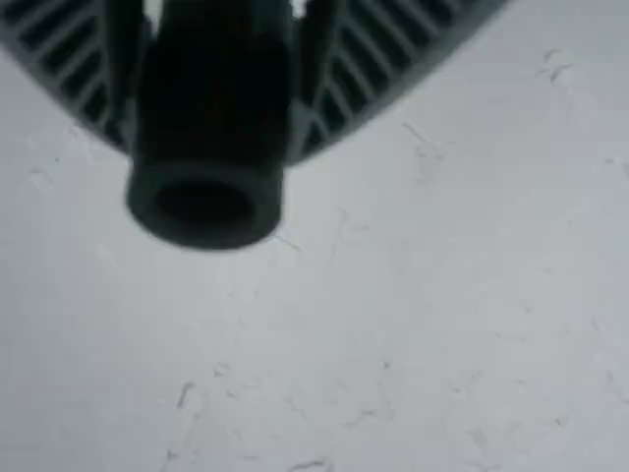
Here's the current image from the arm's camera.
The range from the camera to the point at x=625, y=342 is 182mm.
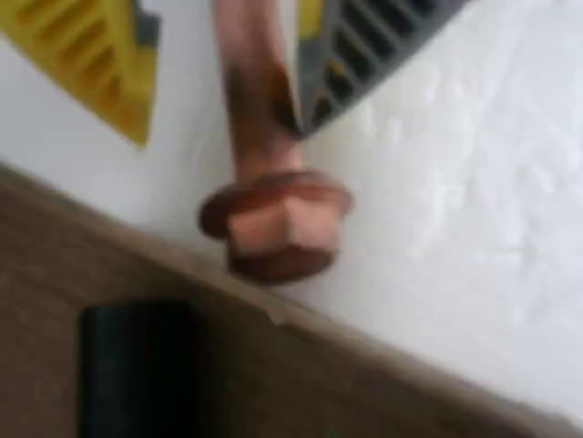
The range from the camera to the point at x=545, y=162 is 131mm.
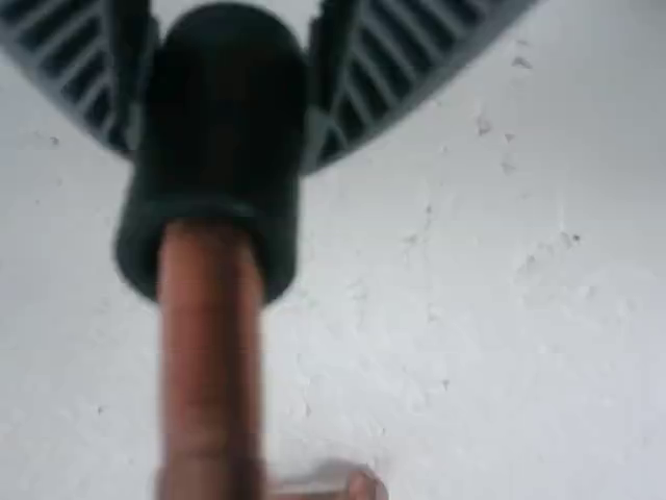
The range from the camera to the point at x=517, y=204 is 246mm.
